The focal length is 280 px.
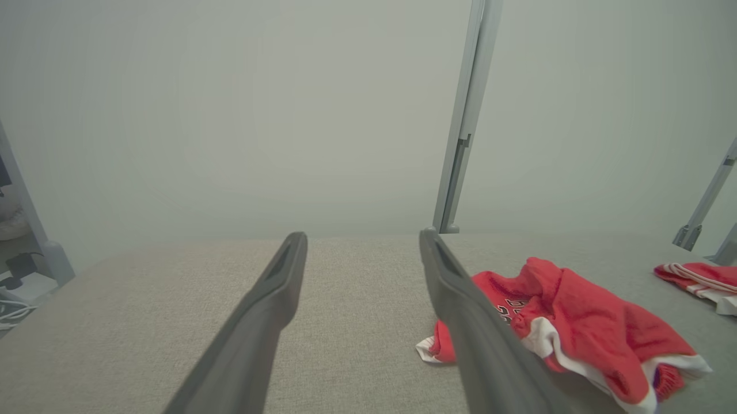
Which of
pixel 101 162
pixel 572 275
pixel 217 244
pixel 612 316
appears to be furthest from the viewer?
pixel 101 162

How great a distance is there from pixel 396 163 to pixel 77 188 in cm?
73.5

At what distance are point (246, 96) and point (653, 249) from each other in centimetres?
86.3

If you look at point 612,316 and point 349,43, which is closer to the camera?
point 612,316

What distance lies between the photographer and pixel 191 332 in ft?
0.88

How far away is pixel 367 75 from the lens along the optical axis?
62.5 centimetres

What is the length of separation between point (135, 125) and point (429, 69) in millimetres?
648

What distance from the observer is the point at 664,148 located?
2.750ft

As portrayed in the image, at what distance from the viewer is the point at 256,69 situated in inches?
22.77

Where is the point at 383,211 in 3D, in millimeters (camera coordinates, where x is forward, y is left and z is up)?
(774, -41, 15)

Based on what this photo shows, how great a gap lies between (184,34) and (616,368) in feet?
2.56

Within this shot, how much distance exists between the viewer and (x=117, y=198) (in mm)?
627

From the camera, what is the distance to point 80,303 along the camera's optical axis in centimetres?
30.6

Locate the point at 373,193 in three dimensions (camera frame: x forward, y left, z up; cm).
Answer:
(74.5, -1.2, 6.2)

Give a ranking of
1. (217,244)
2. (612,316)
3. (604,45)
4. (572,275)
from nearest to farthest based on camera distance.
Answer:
(612,316), (572,275), (217,244), (604,45)

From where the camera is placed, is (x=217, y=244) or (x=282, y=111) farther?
(x=282, y=111)

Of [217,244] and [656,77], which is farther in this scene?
[656,77]

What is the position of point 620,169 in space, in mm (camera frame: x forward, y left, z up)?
(848, -778, 146)

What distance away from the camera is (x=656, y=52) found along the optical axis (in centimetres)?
70.7

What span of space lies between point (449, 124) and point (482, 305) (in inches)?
27.83

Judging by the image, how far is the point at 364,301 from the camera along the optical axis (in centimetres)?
31.9

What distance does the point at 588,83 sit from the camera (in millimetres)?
720

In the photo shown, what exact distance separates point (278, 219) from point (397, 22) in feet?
1.73
